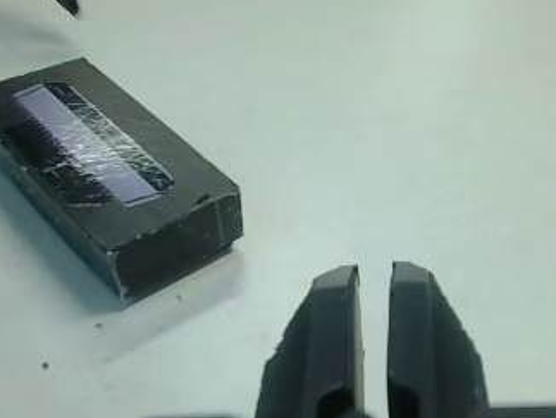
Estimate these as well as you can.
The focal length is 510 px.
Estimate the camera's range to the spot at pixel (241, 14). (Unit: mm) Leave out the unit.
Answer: 382
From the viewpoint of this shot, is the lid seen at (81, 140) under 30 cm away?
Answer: Yep.
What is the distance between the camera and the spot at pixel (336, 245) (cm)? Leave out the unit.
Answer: 23
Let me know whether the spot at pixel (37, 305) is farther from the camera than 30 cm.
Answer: Nope.
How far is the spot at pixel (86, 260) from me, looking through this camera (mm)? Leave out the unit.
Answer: 207
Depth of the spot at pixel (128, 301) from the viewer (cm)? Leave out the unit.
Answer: 20
